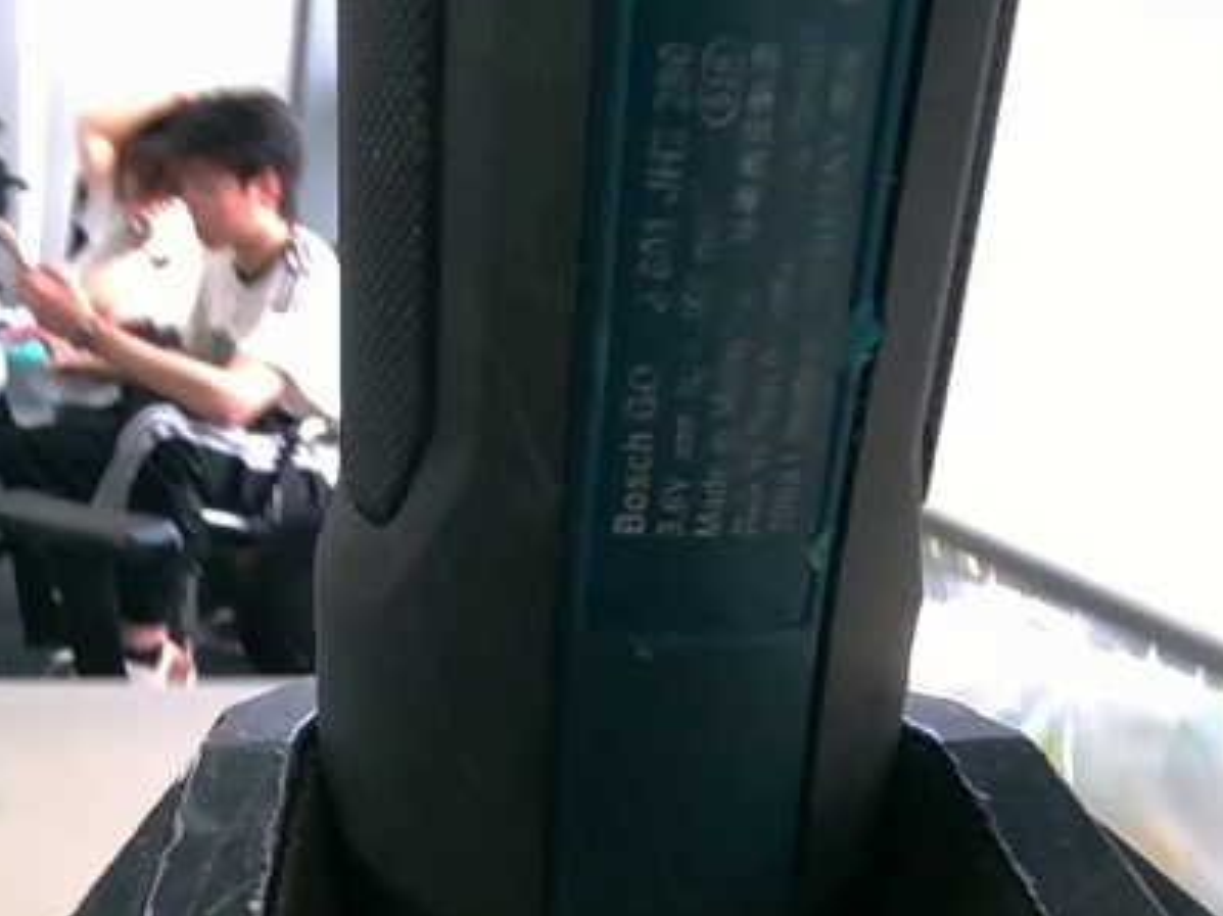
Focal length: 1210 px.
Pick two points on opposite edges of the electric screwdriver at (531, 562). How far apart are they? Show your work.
Actual size ≈ 3.4 cm
Endpoints: (321, 555), (918, 575)
Size in pixels = √((918 - 321)² + (575 - 555)²) = 597 px
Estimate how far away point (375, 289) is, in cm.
6.3
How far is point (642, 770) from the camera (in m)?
0.07
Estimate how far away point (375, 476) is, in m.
0.07
